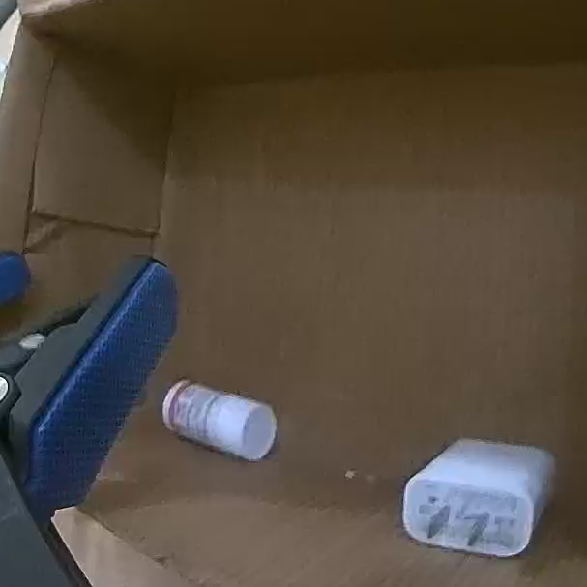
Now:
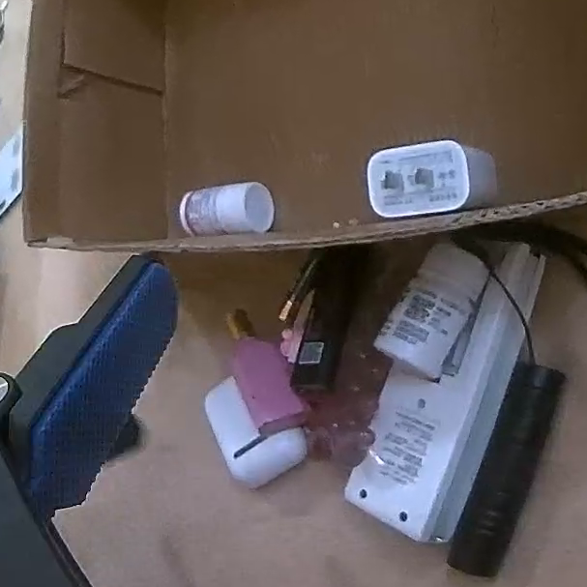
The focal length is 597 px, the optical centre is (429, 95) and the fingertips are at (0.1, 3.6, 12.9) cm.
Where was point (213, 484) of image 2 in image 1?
out of view
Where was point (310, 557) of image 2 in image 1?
out of view
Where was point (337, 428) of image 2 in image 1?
out of view
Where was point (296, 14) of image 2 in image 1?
[335, 201]
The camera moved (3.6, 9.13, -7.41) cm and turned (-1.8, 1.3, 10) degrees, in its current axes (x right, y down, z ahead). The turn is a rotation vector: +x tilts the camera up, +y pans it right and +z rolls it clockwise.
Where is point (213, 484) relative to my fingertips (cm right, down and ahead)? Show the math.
Match in image 1: out of view, so can't triangulate
Depth ≈ 23.7 cm
Right of the camera ≈ -10.8 cm
Down from the camera ≈ 19.4 cm
Offset = (right, down, depth) − fingertips = (-10.8, 19.4, 23.7) − (0.1, 3.6, 12.9) = (-10.9, 15.8, 10.8) cm
Between the fingers? no
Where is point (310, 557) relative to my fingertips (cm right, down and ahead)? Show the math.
Match in image 1: out of view, so can't triangulate
Depth ≈ 20.2 cm
Right of the camera ≈ -5.3 cm
Down from the camera ≈ 20.5 cm
Offset = (right, down, depth) − fingertips = (-5.3, 20.5, 20.2) − (0.1, 3.6, 12.9) = (-5.4, 16.9, 7.3) cm
Between the fingers? no
